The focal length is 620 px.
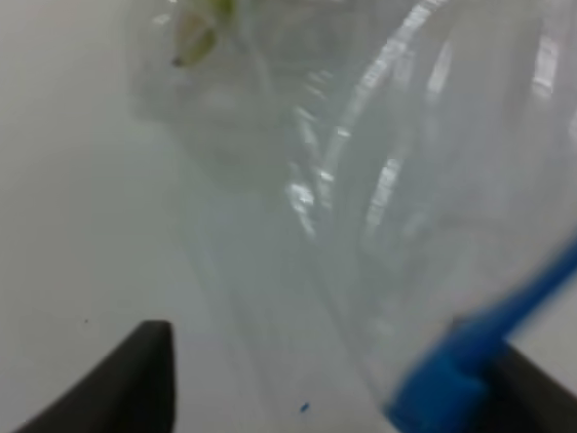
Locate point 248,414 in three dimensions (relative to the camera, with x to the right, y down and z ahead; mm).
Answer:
(-12, 61, 194)

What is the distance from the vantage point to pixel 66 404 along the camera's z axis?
0.091 metres

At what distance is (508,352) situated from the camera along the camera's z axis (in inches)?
4.05

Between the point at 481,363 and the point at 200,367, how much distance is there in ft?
0.371

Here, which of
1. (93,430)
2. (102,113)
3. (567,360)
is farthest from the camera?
(102,113)

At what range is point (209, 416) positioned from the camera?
19.6 centimetres

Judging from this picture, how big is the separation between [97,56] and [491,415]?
19.7 cm

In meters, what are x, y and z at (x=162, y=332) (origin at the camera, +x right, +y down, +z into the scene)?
(-0.023, 0.022, 0.117)

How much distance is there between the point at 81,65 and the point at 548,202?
174 millimetres

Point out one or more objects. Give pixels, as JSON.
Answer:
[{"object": "blue slider", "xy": [437, 398]}]

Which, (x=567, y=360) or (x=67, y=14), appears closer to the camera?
(x=567, y=360)

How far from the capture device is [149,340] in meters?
0.112

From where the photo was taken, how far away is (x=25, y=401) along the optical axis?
0.211 m

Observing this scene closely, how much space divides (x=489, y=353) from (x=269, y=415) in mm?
101

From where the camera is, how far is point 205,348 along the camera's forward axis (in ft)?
0.655

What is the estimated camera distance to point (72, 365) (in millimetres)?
210

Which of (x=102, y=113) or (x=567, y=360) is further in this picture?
(x=102, y=113)

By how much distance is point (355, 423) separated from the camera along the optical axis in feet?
0.614
